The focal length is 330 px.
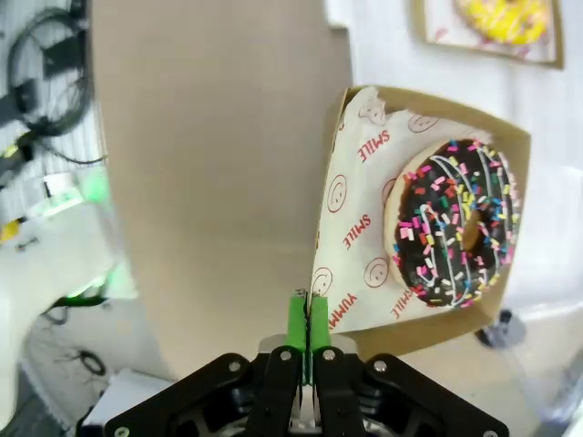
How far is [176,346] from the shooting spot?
38.3 cm

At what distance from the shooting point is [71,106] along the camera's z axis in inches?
16.73

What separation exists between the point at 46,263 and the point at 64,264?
34 millimetres

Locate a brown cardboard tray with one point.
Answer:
(364, 210)

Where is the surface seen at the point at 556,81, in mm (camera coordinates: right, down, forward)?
(249, -136, 217)

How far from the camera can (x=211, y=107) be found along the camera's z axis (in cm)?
27.5

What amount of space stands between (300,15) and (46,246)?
41.8 centimetres

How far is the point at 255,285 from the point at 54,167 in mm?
438

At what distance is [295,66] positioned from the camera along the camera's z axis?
254 millimetres

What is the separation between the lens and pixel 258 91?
10.46 inches

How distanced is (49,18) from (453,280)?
2.130 feet

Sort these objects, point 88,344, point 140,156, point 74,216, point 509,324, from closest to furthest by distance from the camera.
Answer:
point 509,324, point 140,156, point 74,216, point 88,344

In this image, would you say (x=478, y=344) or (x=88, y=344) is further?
(x=88, y=344)

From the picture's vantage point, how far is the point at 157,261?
34.0cm

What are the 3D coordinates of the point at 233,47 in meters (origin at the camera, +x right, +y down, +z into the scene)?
(-0.051, -0.154, 0.254)

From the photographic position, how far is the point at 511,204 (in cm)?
16.2

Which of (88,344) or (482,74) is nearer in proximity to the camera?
(482,74)

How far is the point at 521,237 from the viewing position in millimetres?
274
